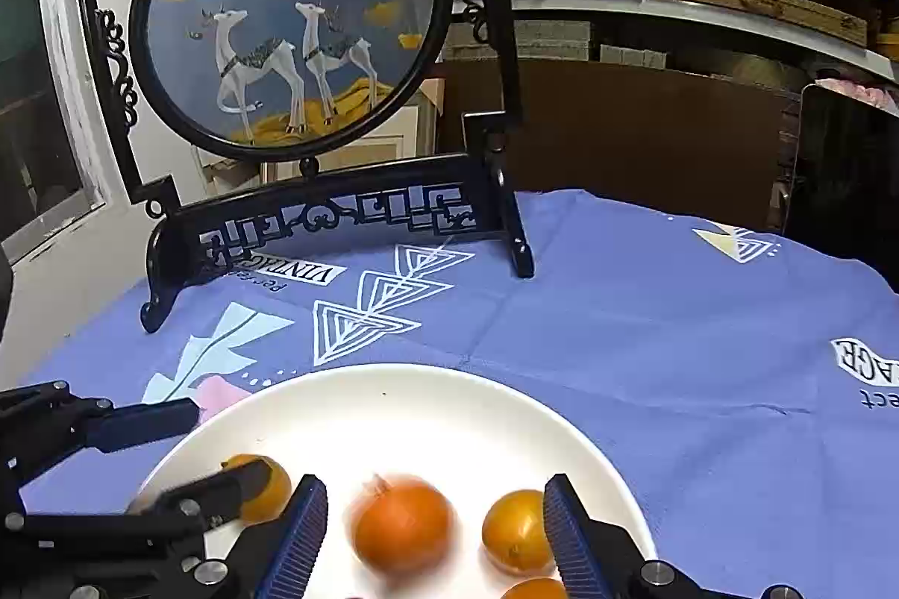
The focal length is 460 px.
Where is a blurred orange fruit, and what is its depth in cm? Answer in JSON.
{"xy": [403, 527], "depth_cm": 16.9}
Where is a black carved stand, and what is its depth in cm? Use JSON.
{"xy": [293, 9], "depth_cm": 29.3}
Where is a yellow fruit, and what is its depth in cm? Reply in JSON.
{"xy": [517, 531], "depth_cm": 17.0}
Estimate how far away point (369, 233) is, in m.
0.447
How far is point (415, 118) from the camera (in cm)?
105.3
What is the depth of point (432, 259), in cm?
43.2
